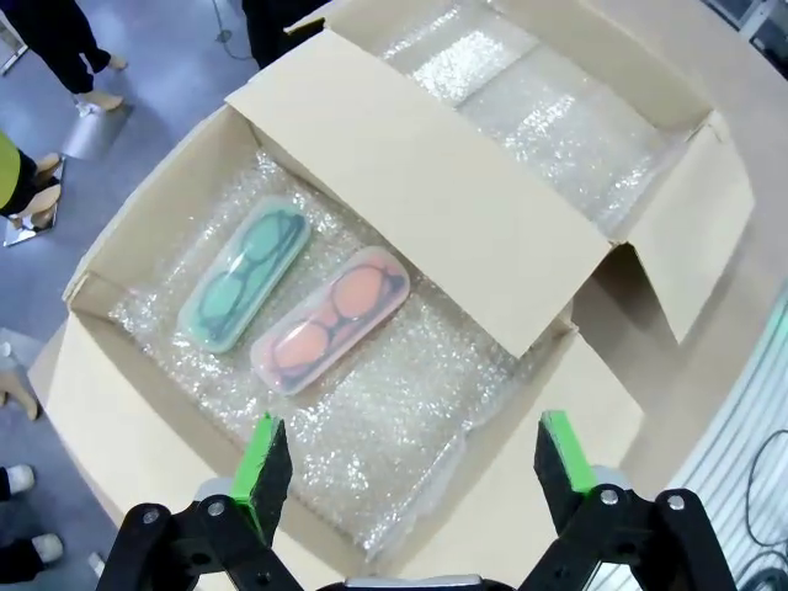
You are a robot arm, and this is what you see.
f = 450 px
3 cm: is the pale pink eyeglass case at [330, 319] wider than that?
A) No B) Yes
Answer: B
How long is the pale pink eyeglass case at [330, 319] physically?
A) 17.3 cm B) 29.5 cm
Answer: A
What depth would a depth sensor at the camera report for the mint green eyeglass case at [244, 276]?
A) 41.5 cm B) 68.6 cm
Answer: A
